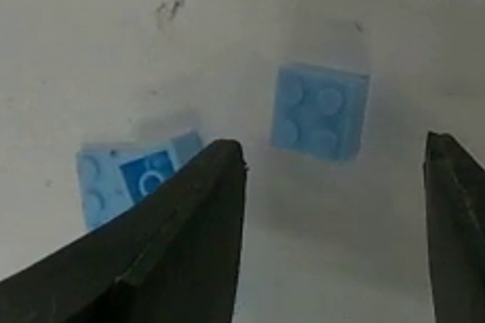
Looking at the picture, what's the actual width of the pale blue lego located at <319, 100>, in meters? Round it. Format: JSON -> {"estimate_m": 0.02}
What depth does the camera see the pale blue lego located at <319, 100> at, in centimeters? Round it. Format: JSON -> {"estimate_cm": 16}
